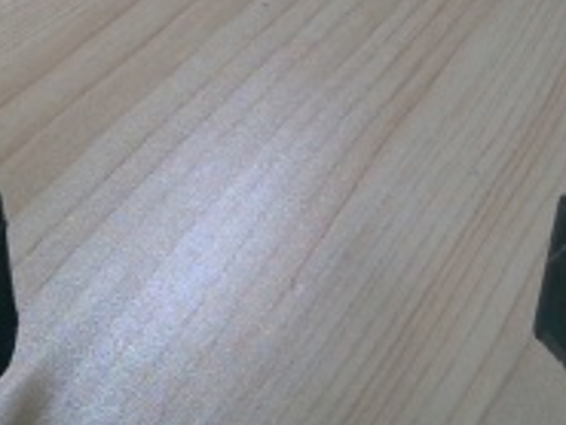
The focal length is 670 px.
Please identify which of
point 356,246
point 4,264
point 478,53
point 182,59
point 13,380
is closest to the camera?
point 4,264

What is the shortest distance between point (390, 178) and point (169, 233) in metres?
0.053

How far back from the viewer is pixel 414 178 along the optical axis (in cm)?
15.8

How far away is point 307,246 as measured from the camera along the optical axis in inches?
5.58

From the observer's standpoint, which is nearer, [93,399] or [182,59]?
[93,399]

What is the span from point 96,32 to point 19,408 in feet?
0.314

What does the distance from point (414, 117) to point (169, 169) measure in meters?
0.064

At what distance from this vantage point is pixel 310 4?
0.186m

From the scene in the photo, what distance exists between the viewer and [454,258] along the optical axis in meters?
0.147

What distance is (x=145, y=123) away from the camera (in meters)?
0.152

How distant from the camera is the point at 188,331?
0.126 meters

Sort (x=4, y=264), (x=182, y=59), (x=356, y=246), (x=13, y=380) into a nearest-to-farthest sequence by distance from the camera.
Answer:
(x=4, y=264)
(x=13, y=380)
(x=356, y=246)
(x=182, y=59)

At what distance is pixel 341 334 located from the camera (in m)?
0.132

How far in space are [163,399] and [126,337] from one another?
14 millimetres

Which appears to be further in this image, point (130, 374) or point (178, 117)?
point (178, 117)

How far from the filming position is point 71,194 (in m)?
0.138

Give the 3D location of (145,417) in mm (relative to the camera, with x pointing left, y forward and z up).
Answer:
(25, 116, -37)

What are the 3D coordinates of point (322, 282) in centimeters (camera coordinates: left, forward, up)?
(-0.8, 13.8, -1.5)

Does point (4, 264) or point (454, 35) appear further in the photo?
point (454, 35)

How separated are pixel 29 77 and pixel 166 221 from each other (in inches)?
1.99

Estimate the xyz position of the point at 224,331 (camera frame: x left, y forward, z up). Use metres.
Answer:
(0.011, 0.128, -0.023)

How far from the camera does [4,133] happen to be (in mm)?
143

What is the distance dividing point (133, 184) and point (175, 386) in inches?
1.81
